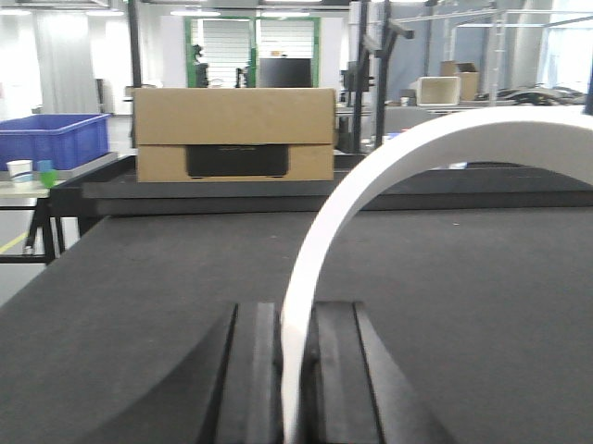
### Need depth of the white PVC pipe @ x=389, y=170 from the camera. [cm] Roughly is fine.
14 centimeters.

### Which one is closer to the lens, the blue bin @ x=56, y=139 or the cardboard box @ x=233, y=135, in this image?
The cardboard box.

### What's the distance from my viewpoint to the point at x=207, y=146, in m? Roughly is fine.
1.02 meters.

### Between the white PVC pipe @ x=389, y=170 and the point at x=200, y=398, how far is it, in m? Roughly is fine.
0.09 meters.

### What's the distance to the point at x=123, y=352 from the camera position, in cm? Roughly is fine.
54 centimeters.

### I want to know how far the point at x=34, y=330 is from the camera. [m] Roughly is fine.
0.59 meters.

